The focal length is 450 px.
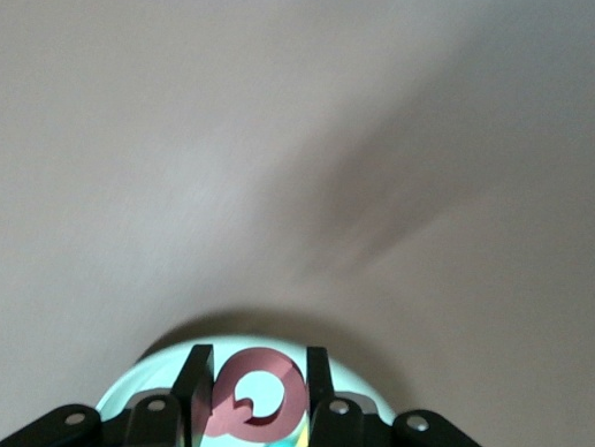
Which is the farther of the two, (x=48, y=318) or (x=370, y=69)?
(x=48, y=318)

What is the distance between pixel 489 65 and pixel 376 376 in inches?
7.23

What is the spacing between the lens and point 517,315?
25.5 centimetres

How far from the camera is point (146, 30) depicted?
22.8cm

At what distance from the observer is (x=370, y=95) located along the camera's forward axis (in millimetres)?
230

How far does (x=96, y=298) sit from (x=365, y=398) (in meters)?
0.187

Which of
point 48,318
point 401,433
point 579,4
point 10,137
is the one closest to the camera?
point 401,433

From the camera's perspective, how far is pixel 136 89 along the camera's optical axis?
236mm

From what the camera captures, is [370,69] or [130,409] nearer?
[130,409]

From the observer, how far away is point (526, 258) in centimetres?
24.6

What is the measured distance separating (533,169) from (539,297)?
72 mm

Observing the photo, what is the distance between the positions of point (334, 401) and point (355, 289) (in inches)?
5.50

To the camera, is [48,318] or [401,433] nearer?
[401,433]

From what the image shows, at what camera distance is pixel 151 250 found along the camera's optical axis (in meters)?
0.259

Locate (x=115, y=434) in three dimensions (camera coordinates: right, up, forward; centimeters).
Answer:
(-4.6, -5.3, 11.1)

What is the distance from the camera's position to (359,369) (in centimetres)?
27.0

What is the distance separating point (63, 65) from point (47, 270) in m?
0.121

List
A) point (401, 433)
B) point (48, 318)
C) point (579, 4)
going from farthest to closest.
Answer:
point (48, 318) > point (579, 4) > point (401, 433)

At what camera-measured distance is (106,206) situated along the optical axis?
0.833 ft

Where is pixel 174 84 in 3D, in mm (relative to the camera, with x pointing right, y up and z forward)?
(-66, 74, 234)

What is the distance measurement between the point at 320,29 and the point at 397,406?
0.221 meters

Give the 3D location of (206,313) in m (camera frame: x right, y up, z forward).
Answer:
(-0.055, -0.054, 0.267)

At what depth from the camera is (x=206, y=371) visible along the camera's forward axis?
0.476ft
